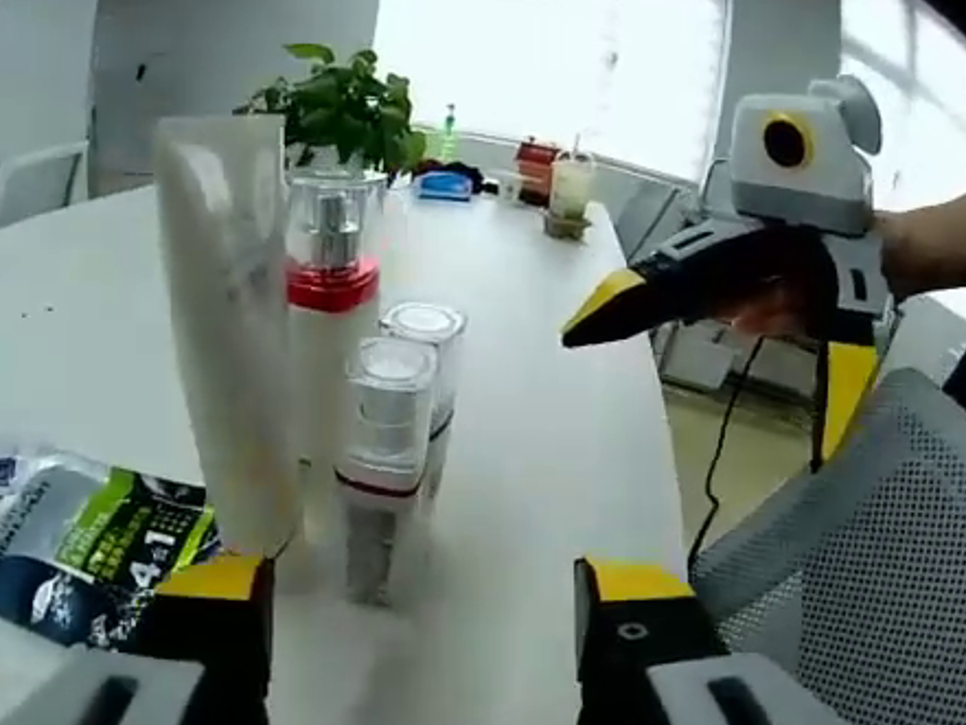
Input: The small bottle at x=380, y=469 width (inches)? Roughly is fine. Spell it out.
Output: One inch
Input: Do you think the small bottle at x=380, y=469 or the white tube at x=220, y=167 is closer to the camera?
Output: The white tube
